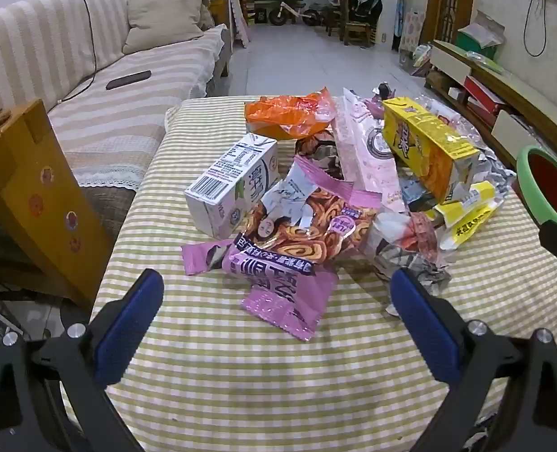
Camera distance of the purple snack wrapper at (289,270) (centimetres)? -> ~17.2 cm
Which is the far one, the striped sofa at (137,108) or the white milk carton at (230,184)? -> The striped sofa
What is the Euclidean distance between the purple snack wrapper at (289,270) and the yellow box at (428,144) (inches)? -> ~6.9 in
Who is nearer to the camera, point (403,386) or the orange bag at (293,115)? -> Point (403,386)
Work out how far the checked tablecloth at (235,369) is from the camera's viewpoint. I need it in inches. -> ~7.2 in
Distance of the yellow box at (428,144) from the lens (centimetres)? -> ~22.2 cm
